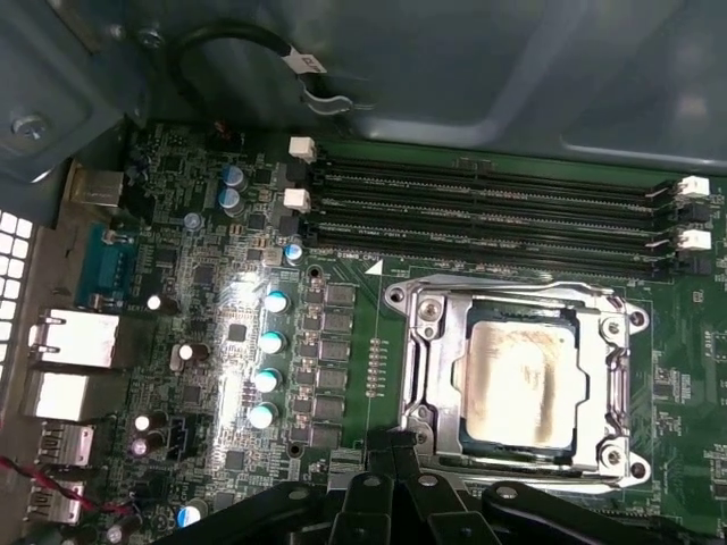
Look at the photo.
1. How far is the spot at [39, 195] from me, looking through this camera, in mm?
About 138 mm from the camera.
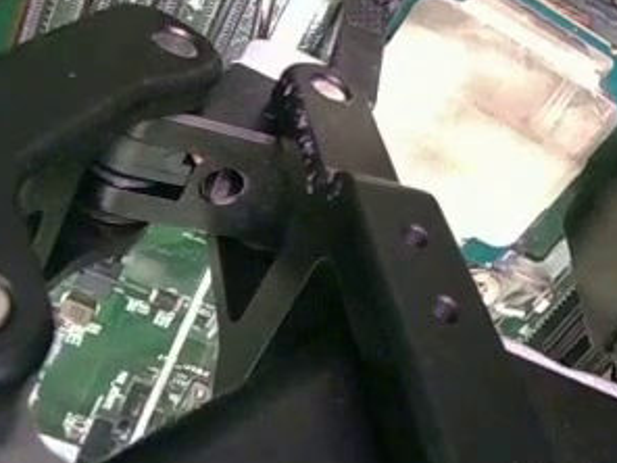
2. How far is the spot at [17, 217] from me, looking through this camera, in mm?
About 73 mm from the camera.
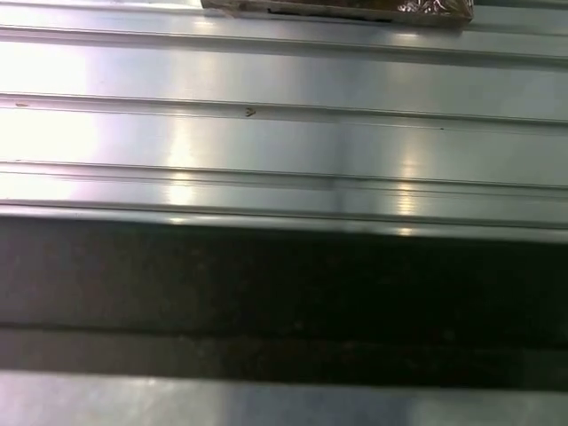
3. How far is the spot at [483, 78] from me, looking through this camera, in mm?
About 210 mm from the camera.
